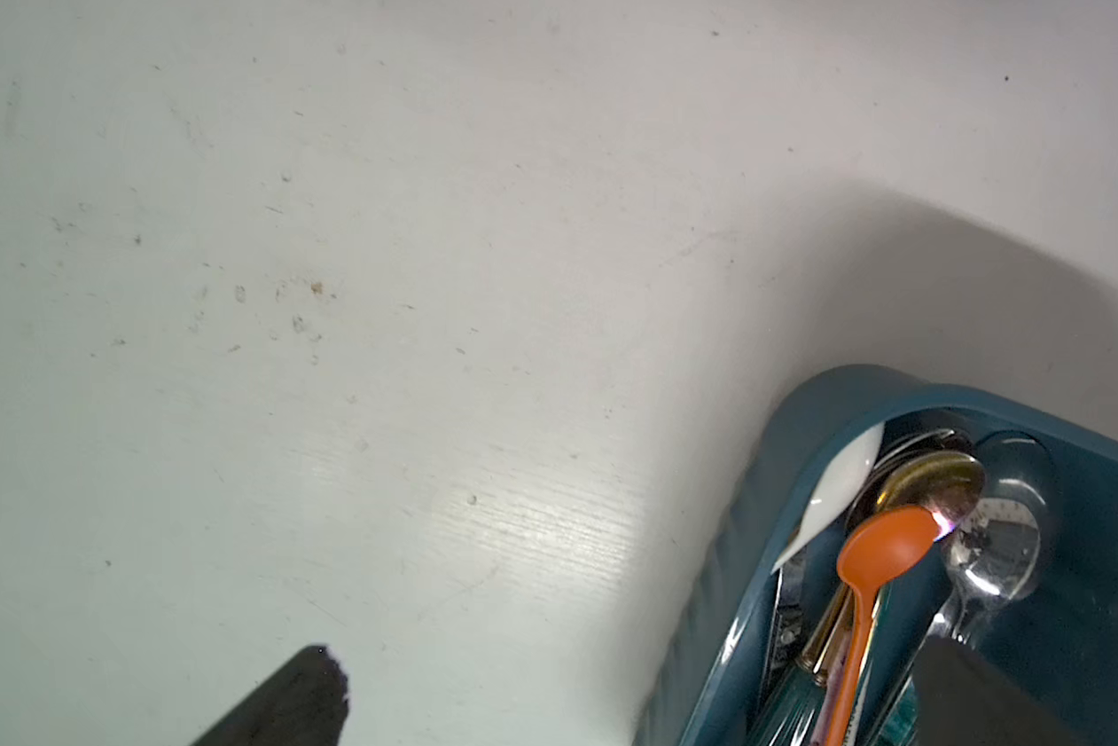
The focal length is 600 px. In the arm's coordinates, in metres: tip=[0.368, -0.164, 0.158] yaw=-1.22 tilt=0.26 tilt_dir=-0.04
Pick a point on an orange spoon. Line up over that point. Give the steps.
Orange spoon: pixel (895, 537)
Where the gripper would land: (599, 382)
Offset right in the image ≈ 0.113 m
Offset up in the image ≈ -0.053 m
Image right, in the arm's axes = (cos(yaw), sin(yaw)) = (cos(-1.22), sin(-1.22)) = (0.344, -0.939)
Image up, in the arm's axes = (-sin(yaw), cos(yaw)) = (0.939, 0.344)
Move = offset right × image right + offset up × image up = 0.113 × (0.344, -0.939) + (-0.053) × (0.939, 0.344) = (-0.011, -0.124) m
Target = tip + move = (0.368, -0.164) + (-0.011, -0.124) = (0.357, -0.288) m
Distance to move = √((-0.011)² + (-0.124)²) = 0.124 m
Already lined up (within 0.02 m)? 0.124 ≥ 0.02, so no
